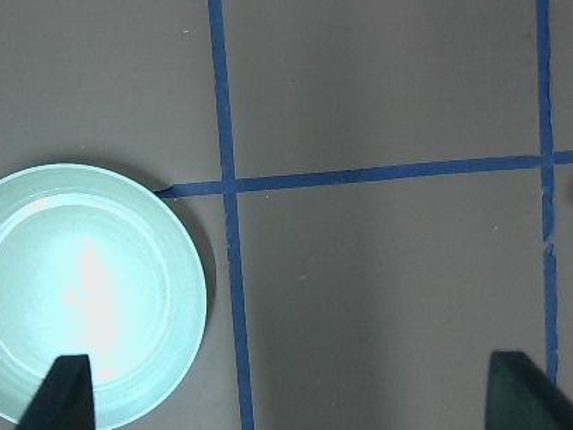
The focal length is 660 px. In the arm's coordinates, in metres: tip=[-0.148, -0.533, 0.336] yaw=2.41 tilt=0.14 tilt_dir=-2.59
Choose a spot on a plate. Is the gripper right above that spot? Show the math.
Plate: at (66, 259)
Going straight down, the gripper lands at: (250, 226)
Error right in the image: about -0.136 m
Error up in the image: about -0.022 m
Image right, in the arm's axes = (cos(yaw), sin(yaw)) = (cos(2.41), sin(2.41)) = (-0.744, 0.668)
Image up, in the arm's axes = (-sin(yaw), cos(yaw)) = (-0.668, -0.744)
Move = error right * image right + error up * image up = -0.136 * (-0.744, 0.668) + (-0.022) * (-0.668, -0.744) = (0.116, -0.074) m
Target = tip + move = (-0.148, -0.533) + (0.116, -0.074) = (-0.032, -0.607) m
Length of the move = sqrt(0.116^2 + (-0.074)^2) = 0.138 m
Lined up (within 0.02 m)? 0.138 >= 0.02, so no
